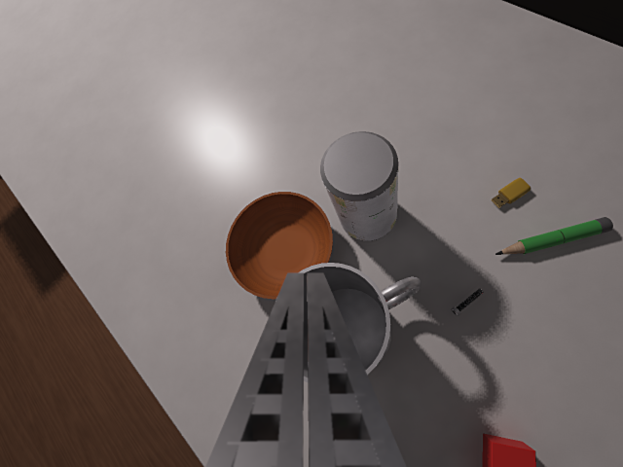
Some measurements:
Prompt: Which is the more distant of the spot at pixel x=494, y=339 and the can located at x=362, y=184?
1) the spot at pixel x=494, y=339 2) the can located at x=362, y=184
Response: 1)

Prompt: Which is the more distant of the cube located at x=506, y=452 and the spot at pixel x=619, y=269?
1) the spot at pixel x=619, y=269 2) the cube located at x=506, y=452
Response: 1)

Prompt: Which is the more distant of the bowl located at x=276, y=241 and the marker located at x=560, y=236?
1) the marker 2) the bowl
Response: 2)

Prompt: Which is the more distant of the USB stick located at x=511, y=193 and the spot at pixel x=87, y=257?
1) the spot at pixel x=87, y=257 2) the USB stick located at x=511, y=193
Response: 1)

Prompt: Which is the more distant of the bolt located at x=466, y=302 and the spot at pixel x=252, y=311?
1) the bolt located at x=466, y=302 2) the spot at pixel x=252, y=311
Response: 2)

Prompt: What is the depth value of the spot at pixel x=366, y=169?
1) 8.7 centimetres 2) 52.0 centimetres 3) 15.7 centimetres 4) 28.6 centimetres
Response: 4)

